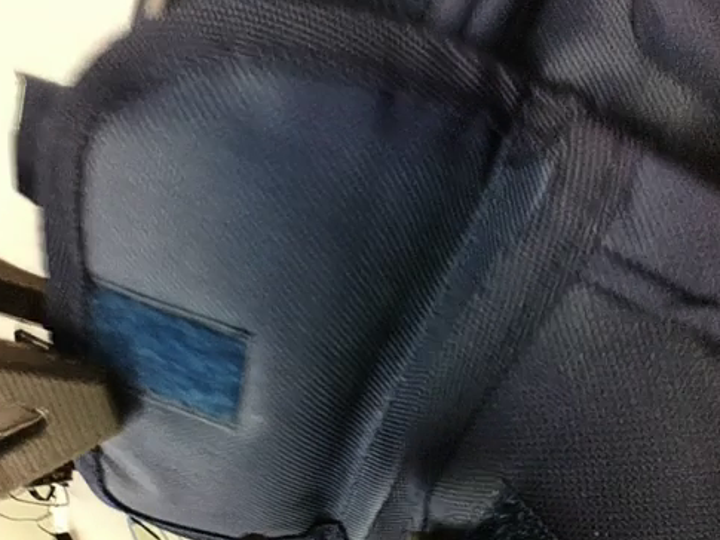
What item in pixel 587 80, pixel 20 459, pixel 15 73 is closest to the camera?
pixel 587 80

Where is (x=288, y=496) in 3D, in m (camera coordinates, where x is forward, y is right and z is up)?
(0.106, -0.016, -0.051)

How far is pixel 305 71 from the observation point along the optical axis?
0.224 feet

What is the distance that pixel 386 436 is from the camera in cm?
9.4

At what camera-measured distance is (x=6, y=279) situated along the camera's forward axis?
0.11 metres

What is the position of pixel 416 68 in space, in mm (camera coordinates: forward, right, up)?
(70, 8, 29)

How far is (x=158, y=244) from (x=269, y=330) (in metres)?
0.02

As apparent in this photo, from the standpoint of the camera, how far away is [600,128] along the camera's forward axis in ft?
0.21

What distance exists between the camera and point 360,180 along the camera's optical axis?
0.07m

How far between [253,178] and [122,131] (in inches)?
0.90

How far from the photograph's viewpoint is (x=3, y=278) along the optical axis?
0.11 metres

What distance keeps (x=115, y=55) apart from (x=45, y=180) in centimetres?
2.7

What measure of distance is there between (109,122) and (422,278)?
0.06m

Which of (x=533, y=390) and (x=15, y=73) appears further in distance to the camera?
(x=15, y=73)

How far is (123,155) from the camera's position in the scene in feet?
0.24

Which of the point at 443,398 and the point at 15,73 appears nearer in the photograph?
the point at 443,398

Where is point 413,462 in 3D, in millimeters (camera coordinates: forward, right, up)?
(89, 10, -35)

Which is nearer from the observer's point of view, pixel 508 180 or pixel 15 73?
pixel 508 180

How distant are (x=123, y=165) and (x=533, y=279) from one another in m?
0.07

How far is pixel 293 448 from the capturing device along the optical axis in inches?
3.81

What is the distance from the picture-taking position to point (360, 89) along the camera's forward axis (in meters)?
0.07

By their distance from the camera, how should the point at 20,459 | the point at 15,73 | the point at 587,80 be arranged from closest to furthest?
the point at 587,80
the point at 20,459
the point at 15,73

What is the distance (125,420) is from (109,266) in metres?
0.04
